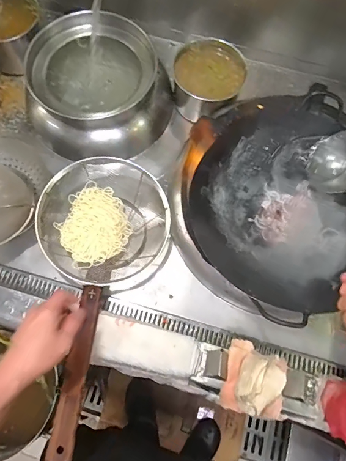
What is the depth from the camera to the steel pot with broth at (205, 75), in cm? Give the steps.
Edges: (196, 40), (195, 122)
True size across the line of sight ≈ 22.4 cm
Size in pixels = √((196 - 195)² + (122 - 40)²) = 82 px
Focal length ≈ 340 px
Distance from the camera = focal length · true size / size in pixels = 340 · 22.4 / 82 = 92.9 cm
